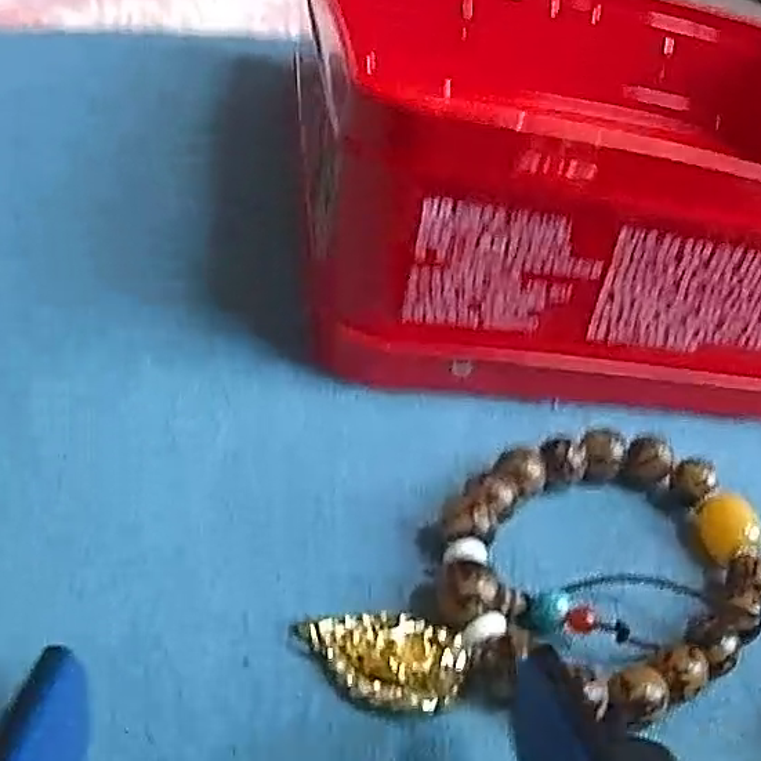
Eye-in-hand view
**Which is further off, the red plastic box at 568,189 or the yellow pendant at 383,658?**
red plastic box

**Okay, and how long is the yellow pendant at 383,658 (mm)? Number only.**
26

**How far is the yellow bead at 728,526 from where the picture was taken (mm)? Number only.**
159

